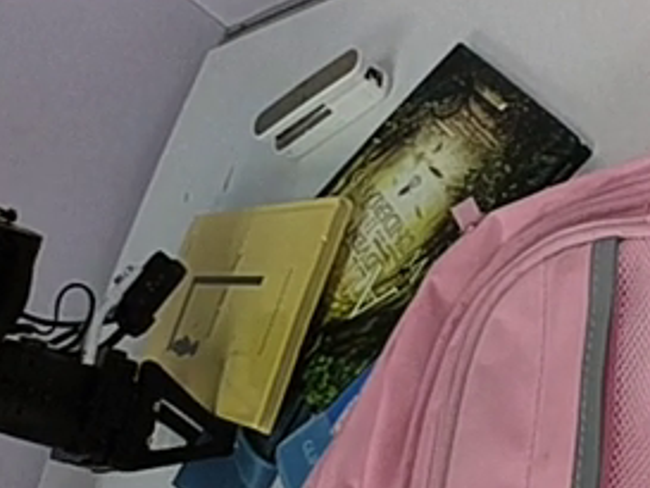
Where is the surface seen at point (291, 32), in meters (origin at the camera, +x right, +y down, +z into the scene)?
(-0.033, -0.198, 0.751)

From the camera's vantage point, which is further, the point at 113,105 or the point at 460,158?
the point at 113,105

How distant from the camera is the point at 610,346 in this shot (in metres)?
0.25

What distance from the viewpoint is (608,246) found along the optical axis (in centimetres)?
26.0

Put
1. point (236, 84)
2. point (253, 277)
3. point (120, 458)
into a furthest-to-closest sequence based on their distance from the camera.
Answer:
point (236, 84)
point (253, 277)
point (120, 458)

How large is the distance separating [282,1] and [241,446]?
516mm

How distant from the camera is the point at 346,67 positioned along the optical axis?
576 mm

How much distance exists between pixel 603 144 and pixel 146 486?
397 mm

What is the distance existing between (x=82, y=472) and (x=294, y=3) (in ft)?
1.63

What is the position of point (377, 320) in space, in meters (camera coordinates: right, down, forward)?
(0.029, 0.043, 0.460)

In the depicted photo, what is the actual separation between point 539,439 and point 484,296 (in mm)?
67

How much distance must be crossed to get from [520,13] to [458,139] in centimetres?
11.1

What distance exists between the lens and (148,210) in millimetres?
790

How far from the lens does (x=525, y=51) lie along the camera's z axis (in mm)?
501

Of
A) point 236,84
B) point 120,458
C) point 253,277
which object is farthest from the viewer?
point 236,84

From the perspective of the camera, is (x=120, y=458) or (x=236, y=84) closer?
(x=120, y=458)

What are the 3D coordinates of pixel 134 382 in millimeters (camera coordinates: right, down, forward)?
(-112, 78, 465)

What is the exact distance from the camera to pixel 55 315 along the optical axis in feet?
2.52

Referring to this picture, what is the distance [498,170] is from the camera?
1.465ft

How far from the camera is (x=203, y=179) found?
733mm

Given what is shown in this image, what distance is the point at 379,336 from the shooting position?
1.487 ft

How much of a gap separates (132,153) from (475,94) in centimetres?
45.5
